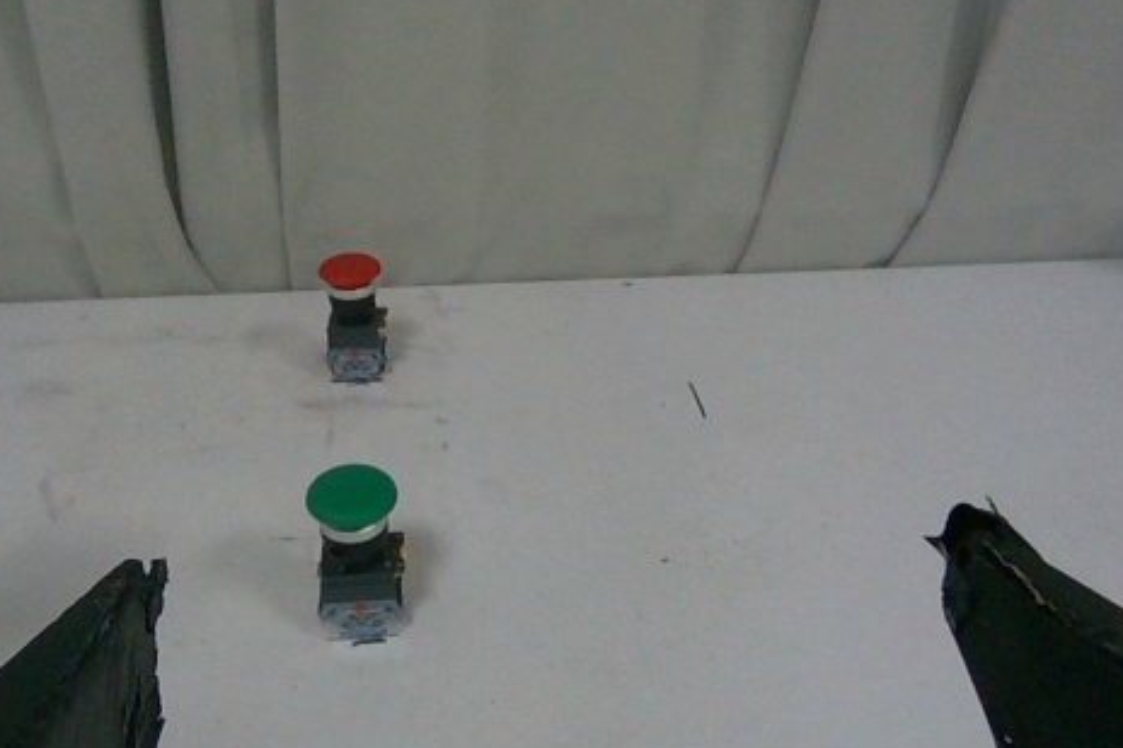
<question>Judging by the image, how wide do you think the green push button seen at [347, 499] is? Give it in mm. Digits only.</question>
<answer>39</answer>
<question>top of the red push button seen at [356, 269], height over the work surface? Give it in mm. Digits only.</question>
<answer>78</answer>
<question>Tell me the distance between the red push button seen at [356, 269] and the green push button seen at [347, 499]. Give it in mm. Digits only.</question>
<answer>208</answer>
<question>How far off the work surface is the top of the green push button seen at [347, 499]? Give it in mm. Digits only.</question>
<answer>73</answer>
